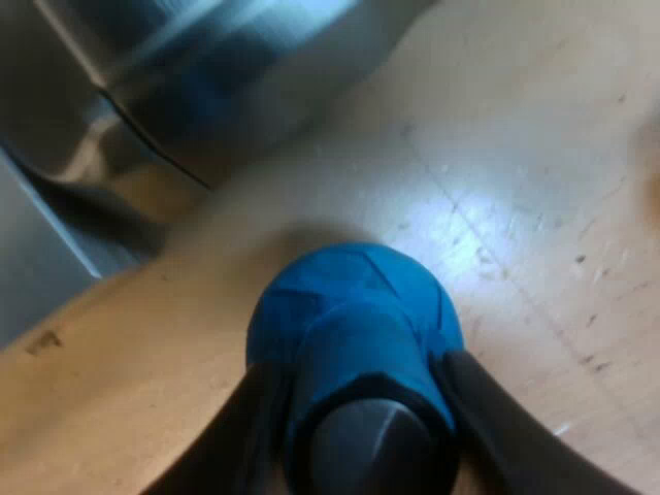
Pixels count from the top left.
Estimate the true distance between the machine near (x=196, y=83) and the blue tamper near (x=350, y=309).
5.2 centimeters
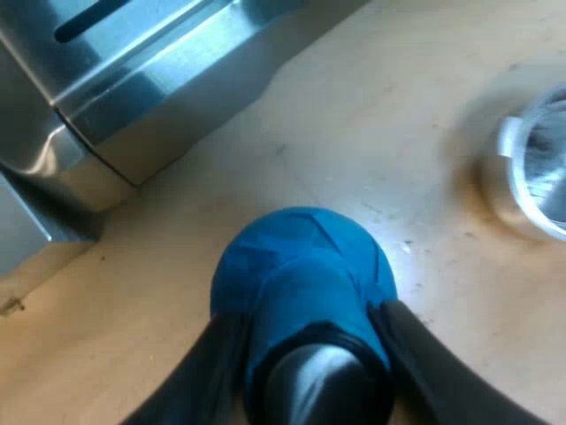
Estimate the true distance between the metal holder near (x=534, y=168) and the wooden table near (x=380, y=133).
5.8 centimeters
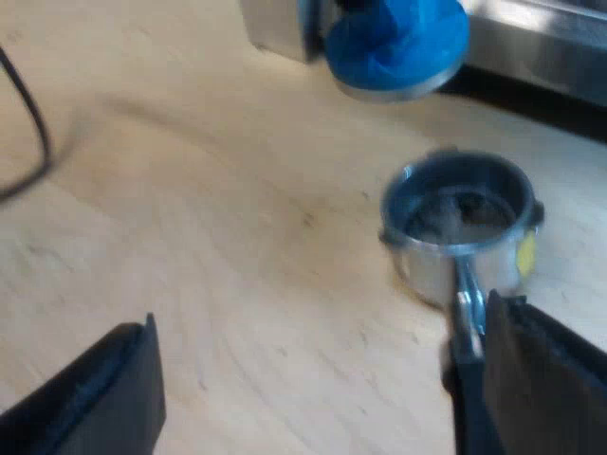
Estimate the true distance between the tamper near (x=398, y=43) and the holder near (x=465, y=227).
9.1 centimeters
